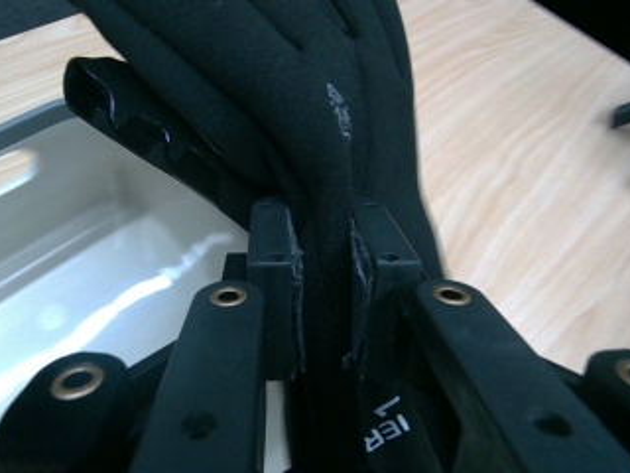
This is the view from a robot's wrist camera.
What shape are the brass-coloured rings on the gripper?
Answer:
They are round, with a hole in the middle.
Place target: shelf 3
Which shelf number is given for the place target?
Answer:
Shelf 3
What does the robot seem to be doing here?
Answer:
It seems to be holding a glove in its gripper, perhaps to move it into or out of a container.
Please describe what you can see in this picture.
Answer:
A dark gripper is pinching a black glove above a light wooden surface, with a shiny white container to the left.
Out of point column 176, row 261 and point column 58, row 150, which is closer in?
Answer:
point column 58, row 150
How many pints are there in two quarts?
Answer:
There are four pints in two quarts.
